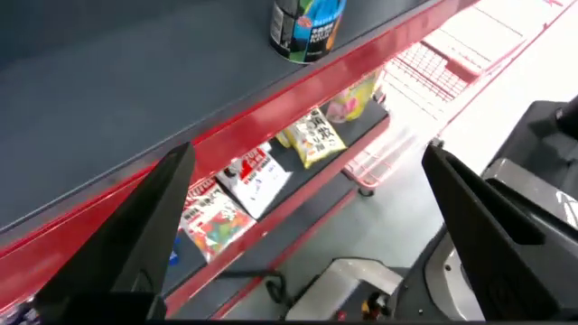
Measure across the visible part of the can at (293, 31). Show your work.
Real span ~ 6.2 cm
Endpoints: (271, 31), (336, 31)
Span in pixels = 336 - 271 = 65 px
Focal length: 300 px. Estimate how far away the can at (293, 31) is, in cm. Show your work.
Distance from the camera = focal length * real span / span in pixels = 300 * 6.2 / 65 = 28.6 cm
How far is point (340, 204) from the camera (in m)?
1.18
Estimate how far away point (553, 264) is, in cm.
7.2
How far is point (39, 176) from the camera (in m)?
0.20
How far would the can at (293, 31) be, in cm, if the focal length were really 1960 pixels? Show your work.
Distance from the camera = focal length * real span / span in pixels = 1960 * 6.2 / 65 = 187.0 cm
